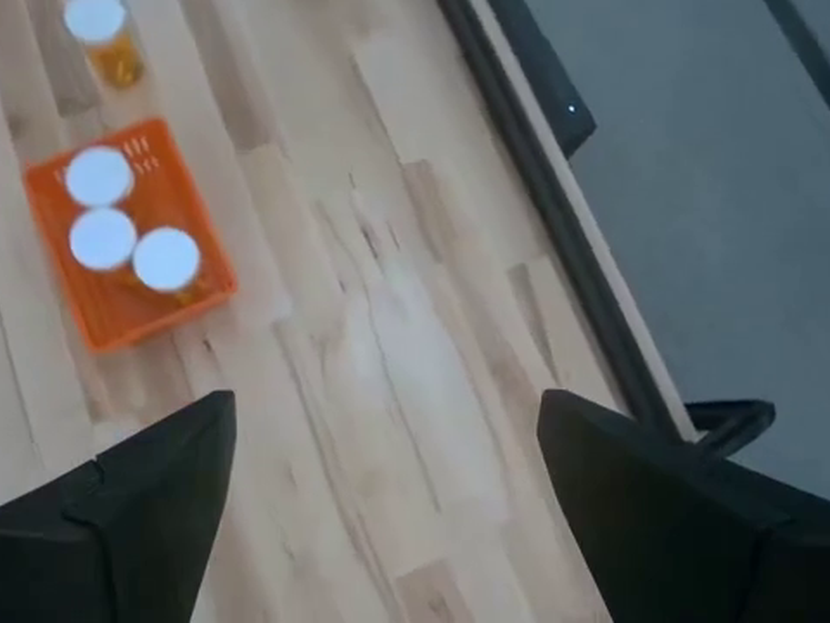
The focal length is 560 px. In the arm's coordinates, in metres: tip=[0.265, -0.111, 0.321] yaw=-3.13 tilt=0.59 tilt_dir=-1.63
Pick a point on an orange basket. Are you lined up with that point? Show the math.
Orange basket: pixel (123, 312)
Going straight down, the gripper lands at: (326, 440)
Gap right in the picture: about -0.161 m
Gap up in the picture: about 0.097 m
Picture right, in the arm's axes = (cos(yaw), sin(yaw)) = (cos(-3.13), sin(-3.13)) = (-1.000, -0.012)
Picture up, in the arm's axes = (-sin(yaw), cos(yaw)) = (0.012, -1.000)
Move = gap right * picture right + gap up * picture up = -0.161 * (-1.000, -0.012) + 0.097 * (0.012, -1.000) = (0.162, -0.095) m
Target = tip + move = (0.265, -0.111) + (0.162, -0.095) = (0.427, -0.206) m
Length of the move = sqrt(0.162^2 + (-0.095)^2) = 0.188 m
Lined up (within 0.02 m)? 0.188 >= 0.02, so no
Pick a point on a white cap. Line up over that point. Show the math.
White cap: pixel (166, 251)
Going straight down, the gripper lands at: (326, 440)
Gap right in the picture: about -0.114 m
Gap up in the picture: about 0.125 m
Picture right, in the arm's axes = (cos(yaw), sin(yaw)) = (cos(-3.13), sin(-3.13)) = (-1.000, -0.012)
Picture up, in the arm's axes = (-sin(yaw), cos(yaw)) = (0.012, -1.000)
Move = gap right * picture right + gap up * picture up = -0.114 * (-1.000, -0.012) + 0.125 * (0.012, -1.000) = (0.116, -0.124) m
Target = tip + move = (0.265, -0.111) + (0.116, -0.124) = (0.381, -0.235) m
Length of the move = sqrt(0.116^2 + (-0.124)^2) = 0.170 m
Lined up before the move (within 0.02 m)? 0.170 >= 0.02, so no
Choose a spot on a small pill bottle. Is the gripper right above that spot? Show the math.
Small pill bottle: pixel (97, 173)
Going straight down, the gripper lands at: (326, 440)
Gap right in the picture: about -0.166 m
Gap up in the picture: about 0.182 m
Picture right, in the arm's axes = (cos(yaw), sin(yaw)) = (cos(-3.13), sin(-3.13)) = (-1.000, -0.012)
Picture up, in the arm's axes = (-sin(yaw), cos(yaw)) = (0.012, -1.000)
Move = gap right * picture right + gap up * picture up = -0.166 * (-1.000, -0.012) + 0.182 * (0.012, -1.000) = (0.168, -0.180) m
Target = tip + move = (0.265, -0.111) + (0.168, -0.180) = (0.433, -0.291) m
Length of the move = sqrt(0.168^2 + (-0.180)^2) = 0.246 m
Lined up (within 0.02 m)? 0.246 >= 0.02, so no
